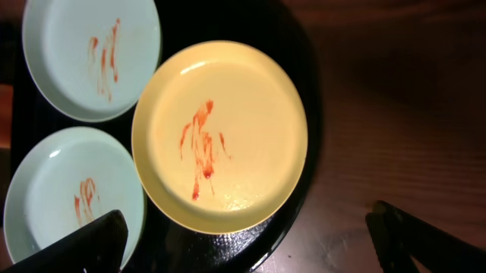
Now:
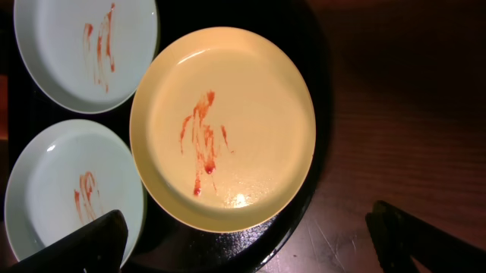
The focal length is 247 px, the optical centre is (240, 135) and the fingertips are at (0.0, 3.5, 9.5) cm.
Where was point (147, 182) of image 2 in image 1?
[148, 187]
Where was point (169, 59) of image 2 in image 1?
[171, 71]
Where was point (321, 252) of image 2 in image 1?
[314, 253]
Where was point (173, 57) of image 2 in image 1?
[174, 69]
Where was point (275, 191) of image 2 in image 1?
[270, 193]
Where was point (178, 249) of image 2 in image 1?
[176, 253]
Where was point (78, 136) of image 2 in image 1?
[80, 143]
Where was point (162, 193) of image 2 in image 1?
[162, 198]
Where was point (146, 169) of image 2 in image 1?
[147, 175]
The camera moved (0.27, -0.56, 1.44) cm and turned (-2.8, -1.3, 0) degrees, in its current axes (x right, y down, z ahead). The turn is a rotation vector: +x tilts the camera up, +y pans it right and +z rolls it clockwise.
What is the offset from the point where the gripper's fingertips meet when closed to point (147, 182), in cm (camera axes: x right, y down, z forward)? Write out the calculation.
In image 1: (148, 187)
Lens distortion: small
Without the rotation = (148, 187) rotated by (2.8, 1.3, 0) degrees = (155, 174)
Parallax in x = 155 - 147 = 8 px, too small to triangulate
Depth by eye: about 24.5 cm
Right of the camera = (x - centre x) * depth / focal length = (147 - 240) * 24.5 / 247 = -9.2 cm
Down from the camera = (y - centre y) * depth / focal length = (182 - 135) * 24.5 / 247 = 4.7 cm
From the fingertips = (right, down, depth) - fingertips = (-9.2, 4.7, 24.5) - (0.0, 3.5, 9.5) = (-9.2, 1.2, 15.0) cm
Between the fingers? no
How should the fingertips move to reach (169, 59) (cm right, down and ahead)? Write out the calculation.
In image 1: (171, 71)
Lens distortion: small
Without the rotation = (171, 71) rotated by (2.8, 1.3, 0) degrees = (176, 58)
Parallax in x = 176 - 169 = 7 px, too small to triangulate
Depth by eye: about 23.7 cm
Right of the camera = (x - centre x) * depth / focal length = (169 - 240) * 23.7 / 247 = -6.8 cm
Down from the camera = (y - centre y) * depth / focal length = (59 - 135) * 23.7 / 247 = -7.3 cm
From the fingertips = (right, down, depth) - fingertips = (-6.8, -7.3, 23.7) - (0.0, 3.5, 9.5) = (-6.8, -10.8, 14.2) cm
Between the fingers? no
